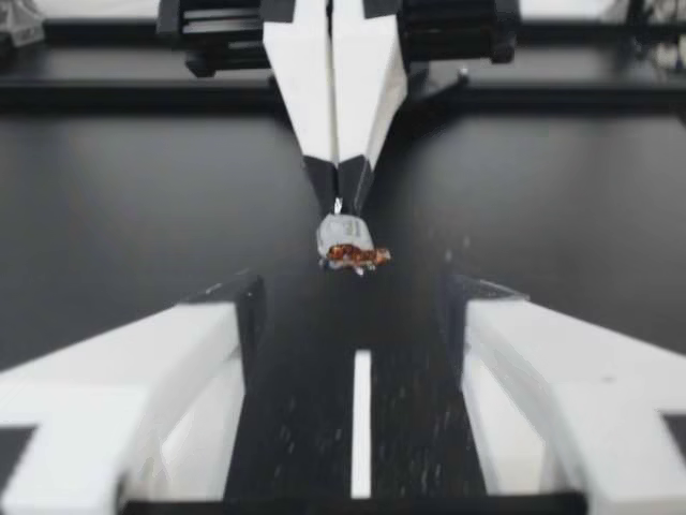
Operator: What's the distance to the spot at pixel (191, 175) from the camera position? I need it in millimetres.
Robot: around 581 mm
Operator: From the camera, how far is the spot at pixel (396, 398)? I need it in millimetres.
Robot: around 395 mm
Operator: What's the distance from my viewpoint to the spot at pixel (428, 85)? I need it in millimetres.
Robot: around 652 mm
